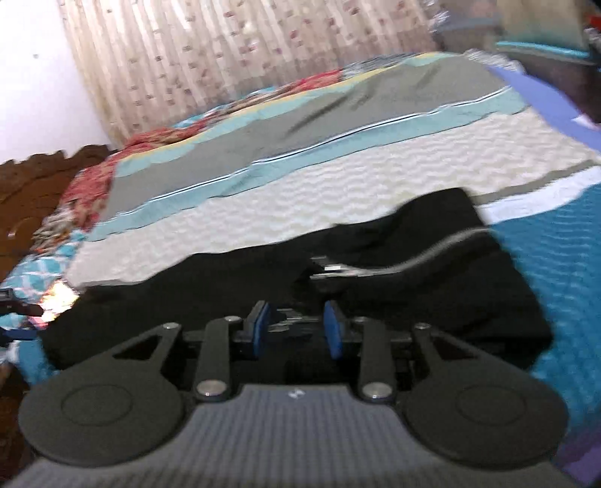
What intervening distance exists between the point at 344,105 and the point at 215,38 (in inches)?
41.85

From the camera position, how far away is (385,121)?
609mm

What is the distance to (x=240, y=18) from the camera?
3.669ft

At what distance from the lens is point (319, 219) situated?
1.295 ft

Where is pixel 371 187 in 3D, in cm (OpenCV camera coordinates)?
(11.9, -8.3, 41.3)

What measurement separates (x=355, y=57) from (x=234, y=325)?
5.011 ft

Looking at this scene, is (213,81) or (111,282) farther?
(213,81)

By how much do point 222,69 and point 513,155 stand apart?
58.83 inches

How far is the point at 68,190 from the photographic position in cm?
108.3

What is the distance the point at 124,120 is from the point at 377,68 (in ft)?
5.423

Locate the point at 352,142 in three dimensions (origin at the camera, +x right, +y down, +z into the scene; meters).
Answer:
(0.136, -0.231, 0.613)

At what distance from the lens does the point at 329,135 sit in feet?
2.207

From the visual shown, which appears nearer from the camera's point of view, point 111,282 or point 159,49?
point 111,282

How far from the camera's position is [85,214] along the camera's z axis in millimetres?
918

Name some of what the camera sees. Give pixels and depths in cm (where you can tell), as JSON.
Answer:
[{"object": "grey cable", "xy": [432, 252]}, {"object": "pants", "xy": [432, 285]}, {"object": "curtain", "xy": [225, 56], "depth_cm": 127.1}]

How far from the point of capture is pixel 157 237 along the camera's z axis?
23.93 inches

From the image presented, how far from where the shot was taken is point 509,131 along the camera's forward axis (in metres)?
0.373

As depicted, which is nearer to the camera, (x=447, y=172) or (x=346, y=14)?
(x=447, y=172)
